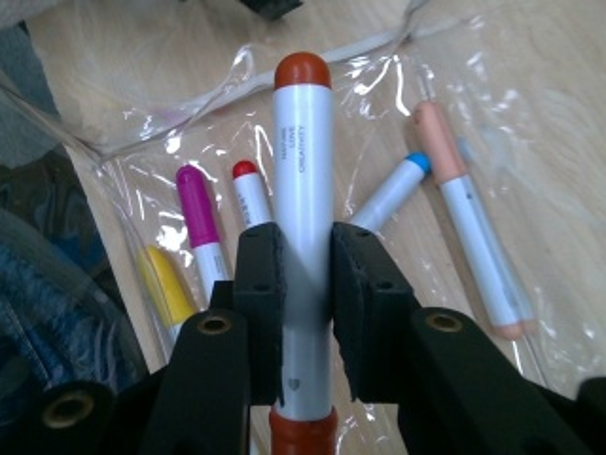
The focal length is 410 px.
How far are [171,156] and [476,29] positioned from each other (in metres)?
0.197

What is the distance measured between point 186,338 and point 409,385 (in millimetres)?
42

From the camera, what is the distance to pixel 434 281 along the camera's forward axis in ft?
0.772

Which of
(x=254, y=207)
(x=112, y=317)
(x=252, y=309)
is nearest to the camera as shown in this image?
(x=252, y=309)

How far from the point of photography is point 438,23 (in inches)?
9.97

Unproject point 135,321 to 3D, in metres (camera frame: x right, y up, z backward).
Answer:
(-0.096, -0.054, -0.228)

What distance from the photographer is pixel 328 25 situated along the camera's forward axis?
25.3 centimetres

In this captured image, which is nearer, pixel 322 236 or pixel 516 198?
pixel 322 236

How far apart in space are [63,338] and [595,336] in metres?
0.314

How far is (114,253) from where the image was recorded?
0.762ft

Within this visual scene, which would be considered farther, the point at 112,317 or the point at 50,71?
the point at 112,317

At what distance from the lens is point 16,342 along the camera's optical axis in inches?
9.42

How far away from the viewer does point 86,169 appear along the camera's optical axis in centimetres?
23.6

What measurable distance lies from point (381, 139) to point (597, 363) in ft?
0.548

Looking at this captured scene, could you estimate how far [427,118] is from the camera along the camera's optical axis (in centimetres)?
23.2

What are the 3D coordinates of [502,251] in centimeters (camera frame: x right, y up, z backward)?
(11.1, -1.3, -23.9)

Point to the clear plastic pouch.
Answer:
(531, 122)

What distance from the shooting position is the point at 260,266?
8.6cm
